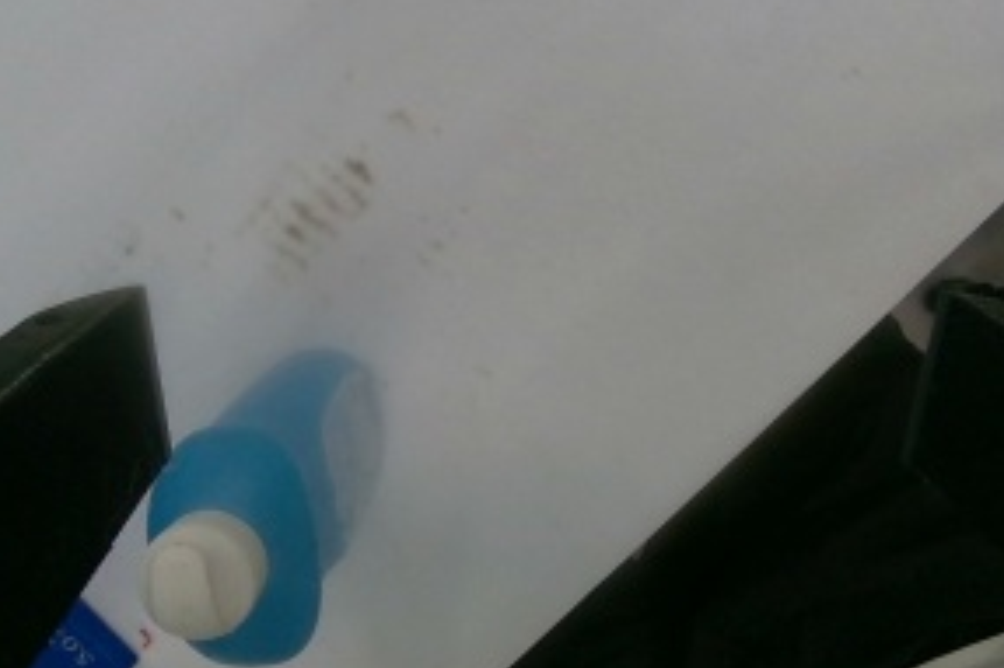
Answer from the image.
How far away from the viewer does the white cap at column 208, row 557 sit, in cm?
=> roughly 20 cm
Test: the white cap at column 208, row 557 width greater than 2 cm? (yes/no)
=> yes
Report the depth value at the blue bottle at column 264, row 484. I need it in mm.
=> roughly 230 mm
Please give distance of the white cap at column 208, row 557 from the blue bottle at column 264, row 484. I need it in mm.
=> roughly 32 mm
